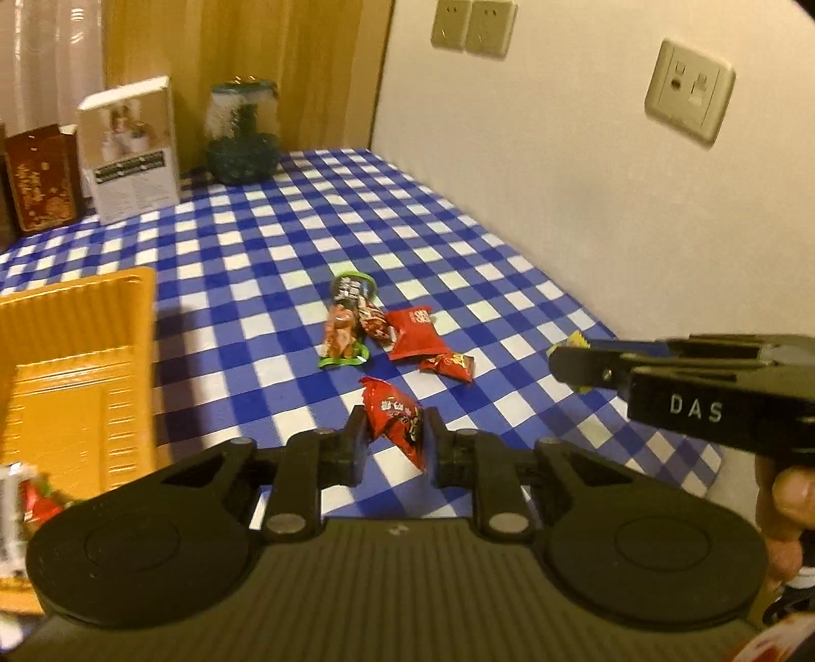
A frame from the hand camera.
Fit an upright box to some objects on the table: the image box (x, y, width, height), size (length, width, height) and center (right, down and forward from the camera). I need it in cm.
1. green snack packet: [318, 271, 58, 97]; [10.6, 4.0, 2.6]; [-5.2, -1.4, 34.0] cm

